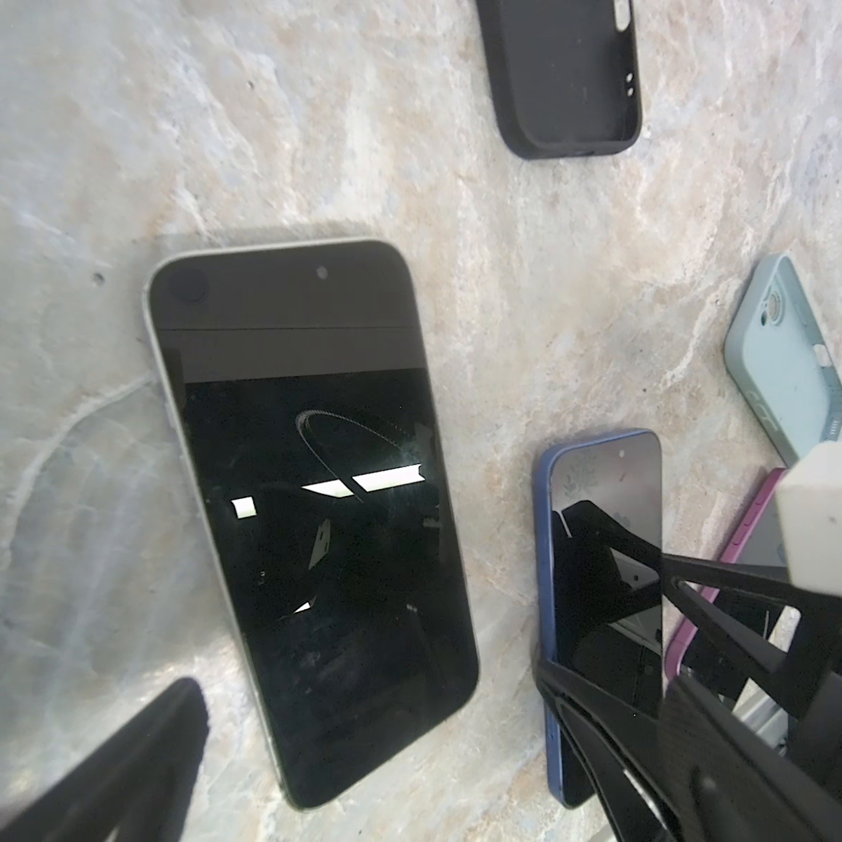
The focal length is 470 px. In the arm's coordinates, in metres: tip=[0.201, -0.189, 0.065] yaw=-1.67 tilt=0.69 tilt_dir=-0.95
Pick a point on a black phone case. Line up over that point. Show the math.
Black phone case: pixel (559, 50)
Going straight down, the gripper lands at: (339, 617)
Error right in the picture ≈ 0.090 m
Error up in the picture ≈ 0.183 m
Picture right, in the arm's axes = (cos(yaw), sin(yaw)) = (cos(-1.67), sin(-1.67)) = (-0.099, -0.995)
Picture up, in the arm's axes = (-sin(yaw), cos(yaw)) = (0.995, -0.099)
Move = error right × picture right + error up × picture up = 0.090 × (-0.099, -0.995) + 0.183 × (0.995, -0.099) = (0.173, -0.108) m
New position = tip + move = (0.201, -0.189) + (0.173, -0.108) = (0.374, -0.297) m
Length of the move = √(0.173² + (-0.108)²) = 0.204 m
Lined up already (within 0.02 m)? 0.204 ≥ 0.02, so no
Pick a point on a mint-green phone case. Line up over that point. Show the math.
Mint-green phone case: pixel (779, 363)
Going straight down, the gripper lands at: (339, 617)
Error right in the picture ≈ 0.288 m
Error up in the picture ≈ 0.083 m
Picture right, in the arm's axes = (cos(yaw), sin(yaw)) = (cos(-1.67), sin(-1.67)) = (-0.099, -0.995)
Picture up, in the arm's axes = (-sin(yaw), cos(yaw)) = (0.995, -0.099)
Move = error right × picture right + error up × picture up = 0.288 × (-0.099, -0.995) + 0.083 × (0.995, -0.099) = (0.054, -0.295) m
New position = tip + move = (0.201, -0.189) + (0.054, -0.295) = (0.255, -0.484) m
Length of the move = √(0.054² + (-0.295)²) = 0.300 m
Lined up already (within 0.02 m)? 0.300 ≥ 0.02, so no
